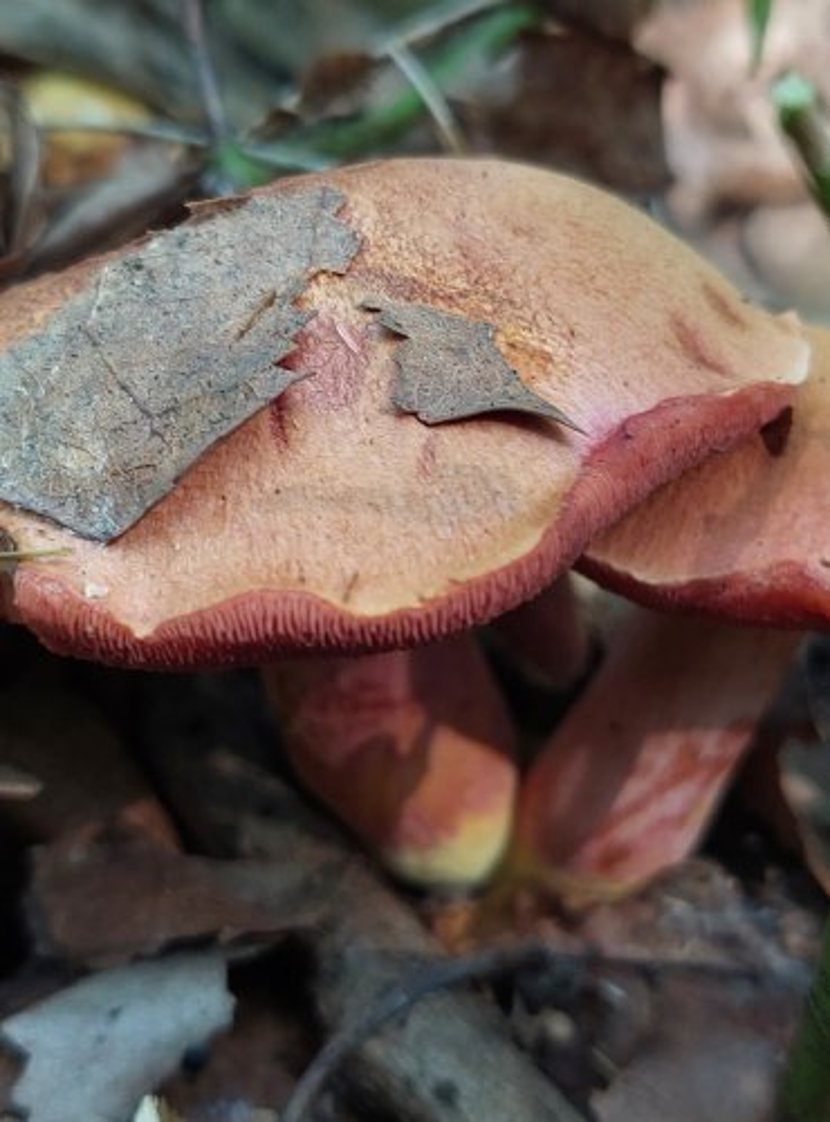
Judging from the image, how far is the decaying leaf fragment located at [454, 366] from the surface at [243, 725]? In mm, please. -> 74 mm
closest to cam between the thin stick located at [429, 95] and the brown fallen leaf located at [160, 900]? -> the brown fallen leaf
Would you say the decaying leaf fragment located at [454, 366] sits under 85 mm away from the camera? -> no
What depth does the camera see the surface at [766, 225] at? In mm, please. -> 381 mm
